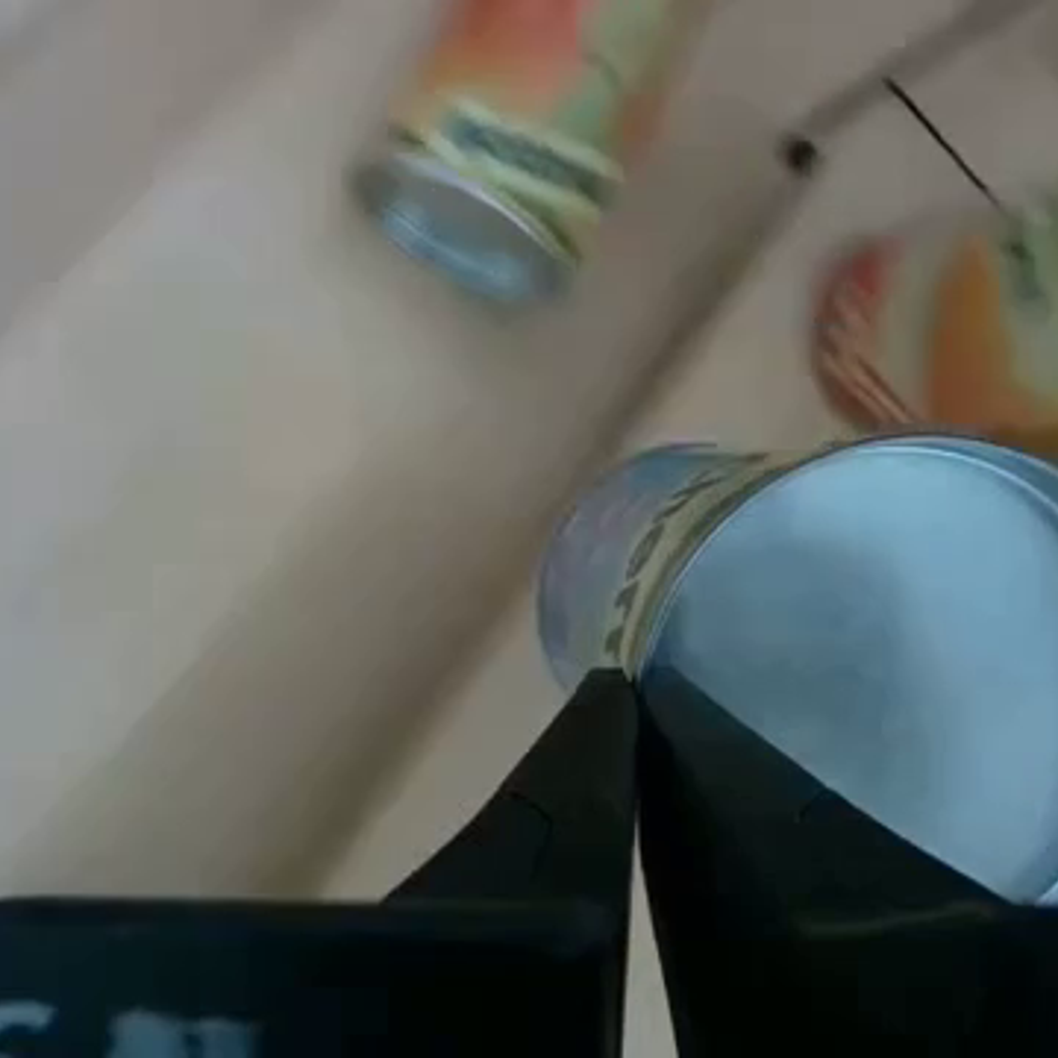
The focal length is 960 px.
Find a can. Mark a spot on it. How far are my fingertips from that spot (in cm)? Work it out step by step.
Where the fingertips would meet: pixel (625, 704), depth ≈ 11.0 cm
Can: pixel (524, 119), depth ≈ 23.8 cm
Forward = object depth - fingertip depth = 23.8 - 11.0 = 12.8 cm
Right of the fingertips ≈ -1.3 cm
Down from the fingertips ≈ -12.4 cm
Total distance = √(forward² + right² + down²) = √(12.8² + (-1.3)² + (-12.4)²) = 17.9 cm
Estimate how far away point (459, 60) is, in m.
0.241
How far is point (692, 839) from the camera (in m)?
0.077
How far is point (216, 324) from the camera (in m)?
0.276
